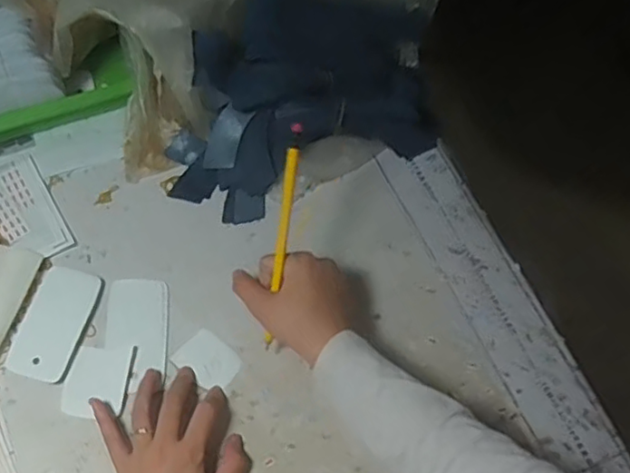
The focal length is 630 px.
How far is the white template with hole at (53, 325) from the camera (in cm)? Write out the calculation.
Edges: (78, 270), (28, 378)
True size: about 10.2 cm
Apparent size = sqrt((78 - 28)^2 + (378 - 270)^2) = 119 px
Distance = focal length * true size / apparent size = 630 * 10.2 / 119 = 54.0 cm
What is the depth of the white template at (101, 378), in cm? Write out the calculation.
Edges: (62, 386), (127, 386)
True size: about 5.4 cm
Apparent size = 127 - 62 = 65 px
Distance = focal length * true size / apparent size = 630 * 5.4 / 65 = 52.3 cm
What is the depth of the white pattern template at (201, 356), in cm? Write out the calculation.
Edges: (184, 342), (232, 381)
True size: about 5.3 cm
Apparent size = sqrt((232 - 184)^2 + (381 - 342)^2) = 62 px
Distance = focal length * true size / apparent size = 630 * 5.3 / 62 = 53.9 cm
